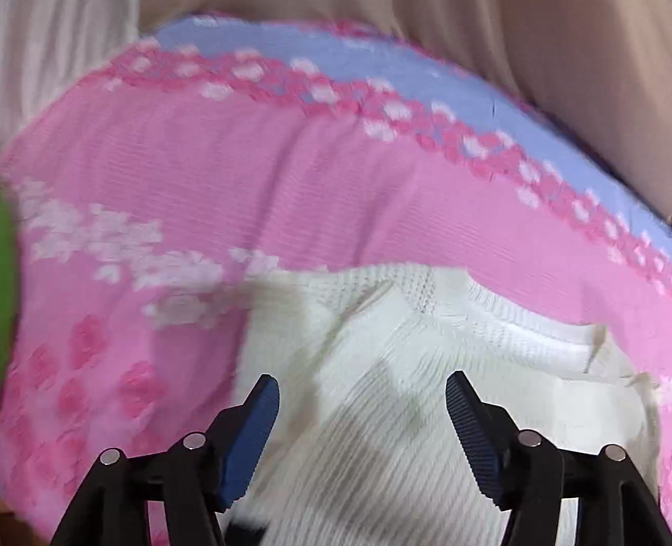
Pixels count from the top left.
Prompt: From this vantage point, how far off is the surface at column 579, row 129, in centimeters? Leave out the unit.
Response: 45.6

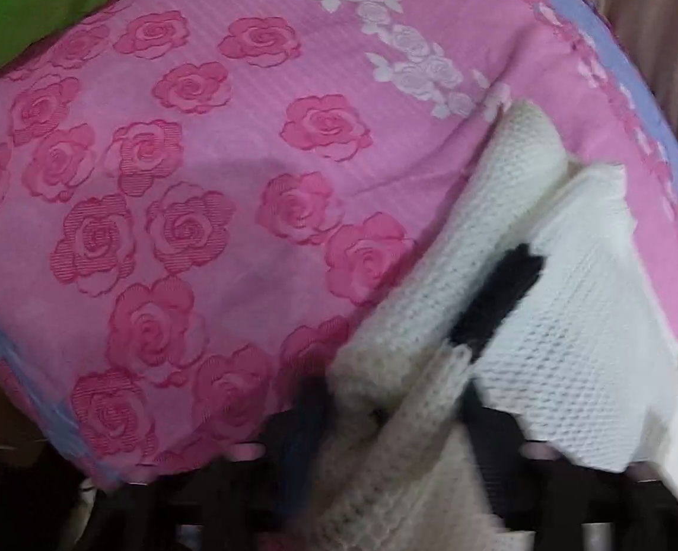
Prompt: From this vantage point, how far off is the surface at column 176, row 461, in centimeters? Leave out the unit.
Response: 10.2

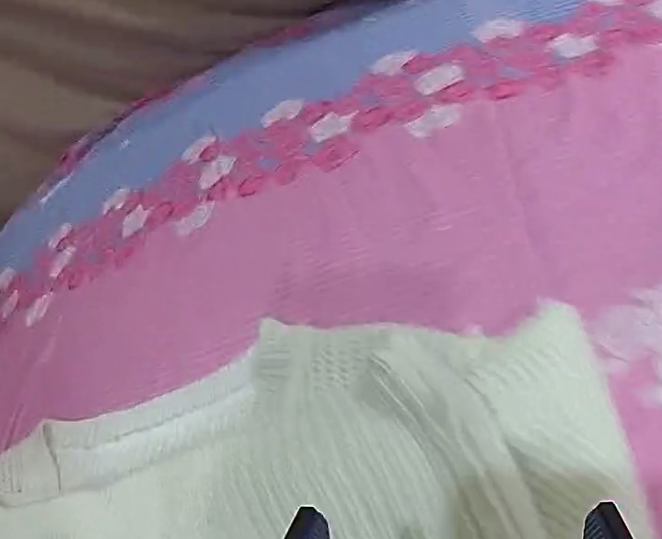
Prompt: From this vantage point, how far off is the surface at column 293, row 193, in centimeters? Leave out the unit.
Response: 39.3

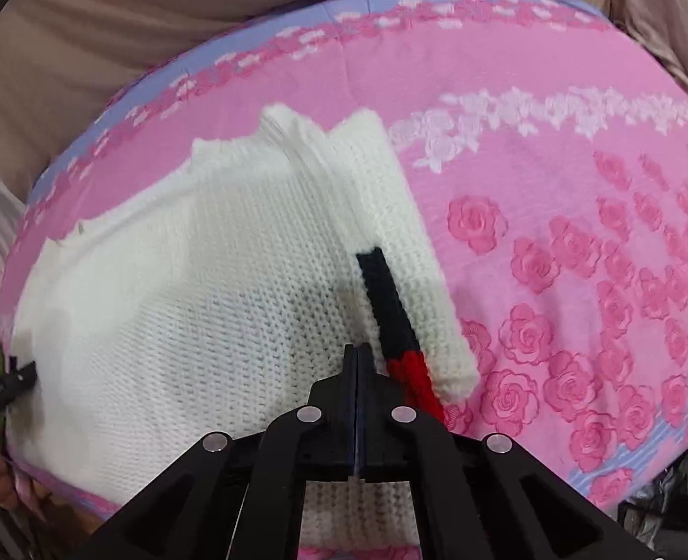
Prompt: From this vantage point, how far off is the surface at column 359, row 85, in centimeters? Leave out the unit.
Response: 22.8

